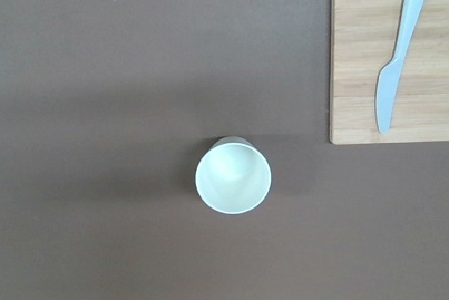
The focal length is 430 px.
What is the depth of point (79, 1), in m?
0.478
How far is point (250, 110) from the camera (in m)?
0.502
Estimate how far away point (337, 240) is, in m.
0.538
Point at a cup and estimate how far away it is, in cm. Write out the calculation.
Pixel: (233, 176)
Edges: (206, 203), (258, 151)
Size in the image = √((258 - 206)² + (203 - 151)²) = 74 px
Real size ≈ 8.0 cm
Distance from the camera = focal length · real size / size in the image = 430 · 8.0 / 74 = 46.5 cm
